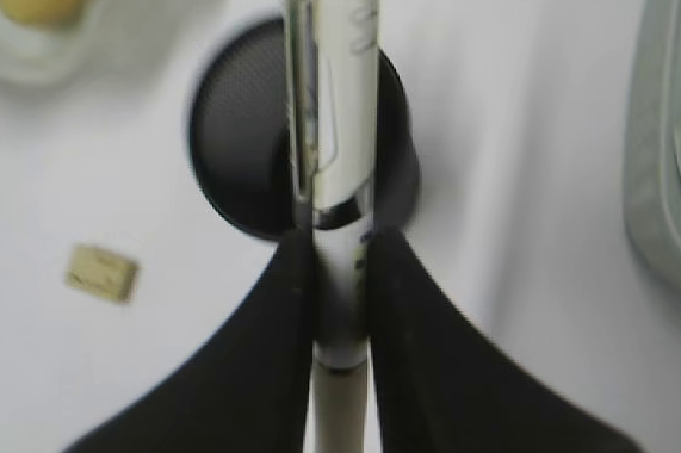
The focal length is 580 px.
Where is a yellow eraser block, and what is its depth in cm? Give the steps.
Location: (98, 272)
Endpoints: (71, 263), (133, 284)
Span in the image = sqrt((133 - 71)^2 + (284 - 263)^2) = 65 px
Physical span: about 3.6 cm
Depth = focal length * physical span / span in the image = 580 * 3.6 / 65 = 32.1 cm
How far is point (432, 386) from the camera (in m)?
0.068
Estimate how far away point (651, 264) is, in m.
0.250
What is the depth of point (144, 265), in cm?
30.5
